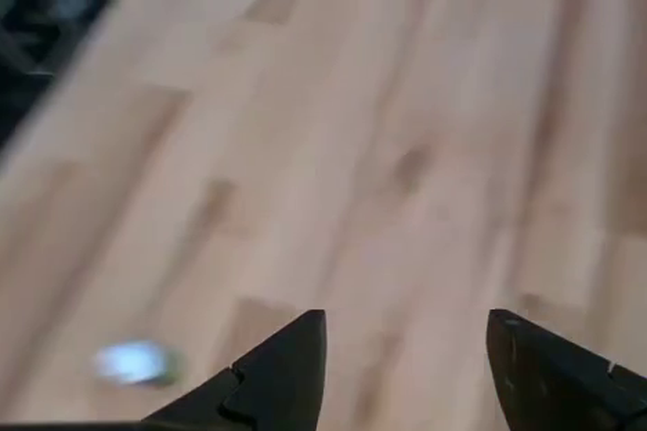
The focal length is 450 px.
(1) What's the physical length of the blurred loose bottle seen at [134, 362]? Answer in a sentence.
Solution: At full length, the blurred loose bottle seen at [134, 362] measures close to 1.7 inches.
(2) Say the depth of the blurred loose bottle seen at [134, 362]. Answer in a sentence.
Solution: Relative to the camera, the blurred loose bottle seen at [134, 362] sits at a depth of 7.7 inches.
